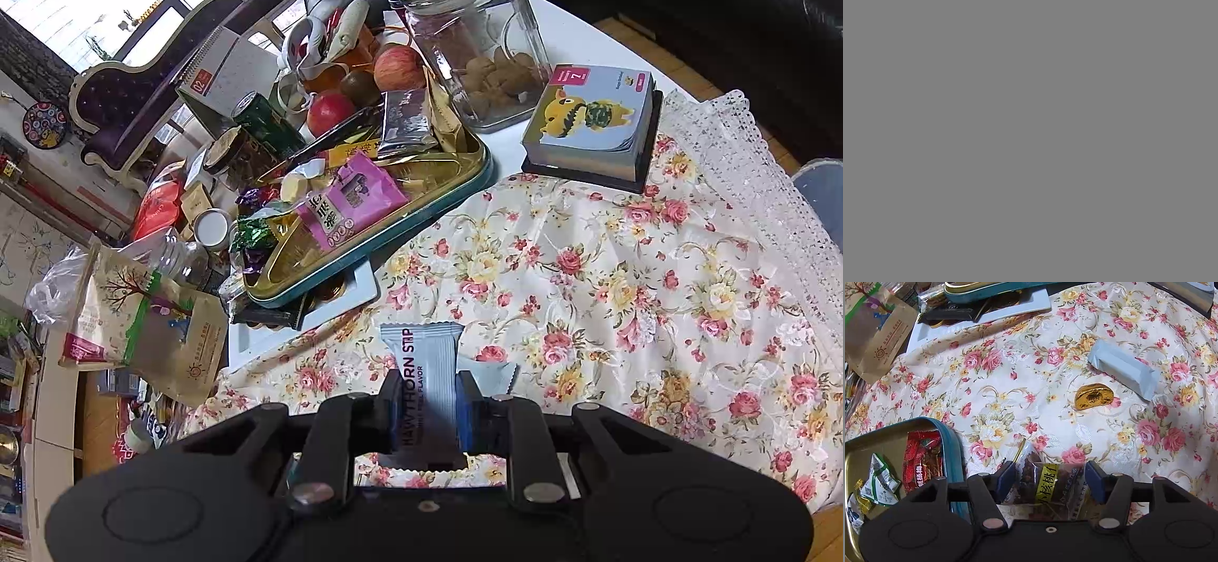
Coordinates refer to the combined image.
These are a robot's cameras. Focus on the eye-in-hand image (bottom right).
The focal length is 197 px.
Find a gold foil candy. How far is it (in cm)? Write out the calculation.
Position in the image: (1093, 399)
Endpoints: (1074, 400), (1112, 391)
Span in the image = √((1112 - 1074)² + (400 - 391)²) = 39 px
Actual span ≈ 3.7 cm
Depth = focal length × actual span / span in the image = 197 × 3.7 / 39 = 18.7 cm
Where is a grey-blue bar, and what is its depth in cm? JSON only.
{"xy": [1124, 371], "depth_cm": 17.9}
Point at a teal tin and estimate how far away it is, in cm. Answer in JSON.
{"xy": [952, 443], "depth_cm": 17.4}
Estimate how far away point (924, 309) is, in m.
0.221
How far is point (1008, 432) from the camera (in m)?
0.192
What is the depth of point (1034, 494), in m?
0.156
